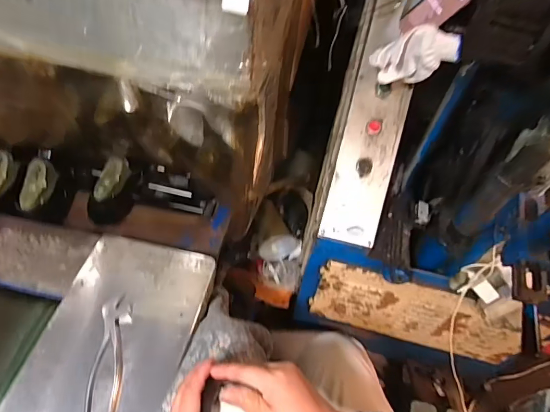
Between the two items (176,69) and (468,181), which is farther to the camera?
(468,181)

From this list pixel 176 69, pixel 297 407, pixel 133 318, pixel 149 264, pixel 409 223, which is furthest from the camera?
pixel 409 223

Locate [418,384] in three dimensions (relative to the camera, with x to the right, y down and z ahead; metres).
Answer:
(0.474, 0.597, 1.342)

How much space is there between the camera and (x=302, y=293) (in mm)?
1179

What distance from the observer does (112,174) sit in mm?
817

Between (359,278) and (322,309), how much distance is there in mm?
230

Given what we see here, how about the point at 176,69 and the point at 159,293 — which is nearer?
the point at 176,69

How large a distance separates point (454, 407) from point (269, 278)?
72.2cm

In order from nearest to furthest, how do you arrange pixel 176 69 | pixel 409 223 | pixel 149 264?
pixel 176 69 < pixel 149 264 < pixel 409 223

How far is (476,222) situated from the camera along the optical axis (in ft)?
2.98

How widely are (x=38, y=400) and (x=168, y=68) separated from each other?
506 mm

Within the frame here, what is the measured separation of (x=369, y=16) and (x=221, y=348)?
0.81 meters

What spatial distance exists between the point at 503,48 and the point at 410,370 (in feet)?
3.45

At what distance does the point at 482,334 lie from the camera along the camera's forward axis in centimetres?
107.7

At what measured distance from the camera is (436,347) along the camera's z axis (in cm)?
113.2

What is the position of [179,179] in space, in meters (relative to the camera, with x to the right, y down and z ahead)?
(-0.268, -0.073, 1.110)

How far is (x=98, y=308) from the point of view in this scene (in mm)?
633

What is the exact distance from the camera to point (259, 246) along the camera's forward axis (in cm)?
115.8

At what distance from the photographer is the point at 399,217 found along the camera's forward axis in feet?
3.37

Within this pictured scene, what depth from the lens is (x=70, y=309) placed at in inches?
24.75

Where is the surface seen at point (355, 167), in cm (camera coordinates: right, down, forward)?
(18.4, -8.6, 93.4)

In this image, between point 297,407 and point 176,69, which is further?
point 176,69

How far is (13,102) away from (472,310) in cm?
112.9
